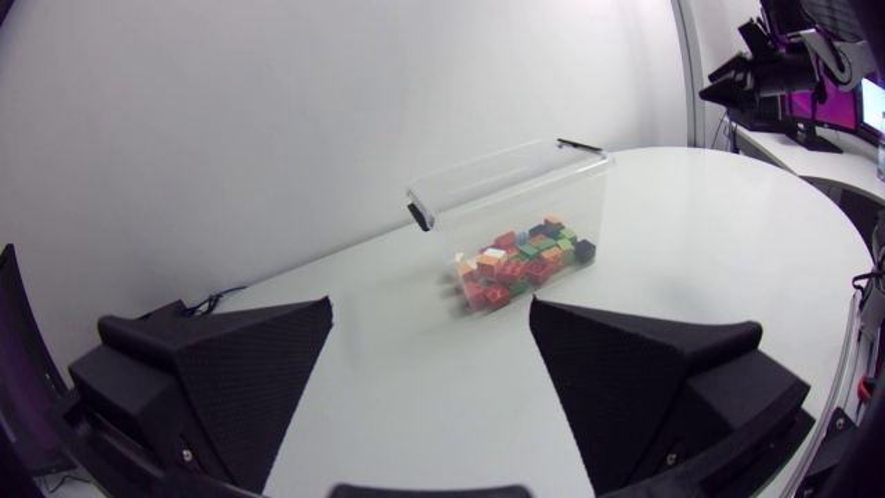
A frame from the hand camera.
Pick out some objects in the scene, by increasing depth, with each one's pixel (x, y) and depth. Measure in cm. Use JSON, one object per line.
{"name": "clear plastic storage box", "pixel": [515, 222], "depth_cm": 37.9}
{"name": "colorful toy block", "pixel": [510, 271], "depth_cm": 41.7}
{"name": "colorful toy block", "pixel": [473, 292], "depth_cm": 41.8}
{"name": "colorful toy block", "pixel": [552, 256], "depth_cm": 42.9}
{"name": "colorful toy block", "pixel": [497, 295], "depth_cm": 43.0}
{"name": "colorful toy block", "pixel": [538, 271], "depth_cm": 43.4}
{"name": "colorful toy block", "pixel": [519, 287], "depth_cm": 43.6}
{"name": "colorful toy block", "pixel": [585, 252], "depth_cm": 45.0}

